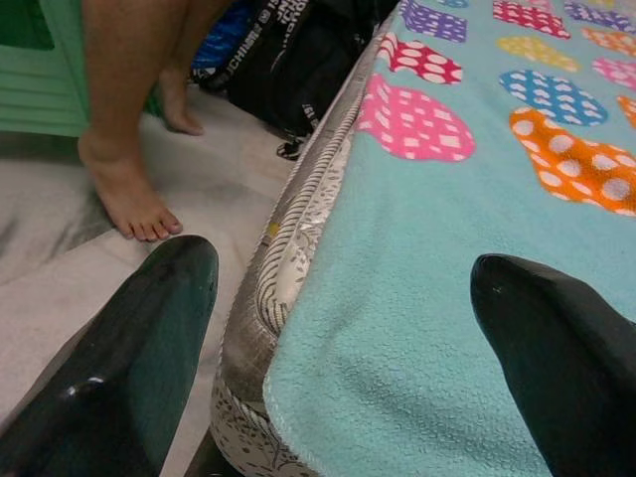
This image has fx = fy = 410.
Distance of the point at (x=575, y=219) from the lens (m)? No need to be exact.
0.30m

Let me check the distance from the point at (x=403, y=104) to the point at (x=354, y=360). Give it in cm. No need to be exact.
29cm

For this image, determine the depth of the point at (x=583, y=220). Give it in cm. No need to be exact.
30cm

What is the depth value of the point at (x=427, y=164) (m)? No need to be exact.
0.32m

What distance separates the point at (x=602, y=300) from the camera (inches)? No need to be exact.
3in

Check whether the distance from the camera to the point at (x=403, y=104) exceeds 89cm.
No

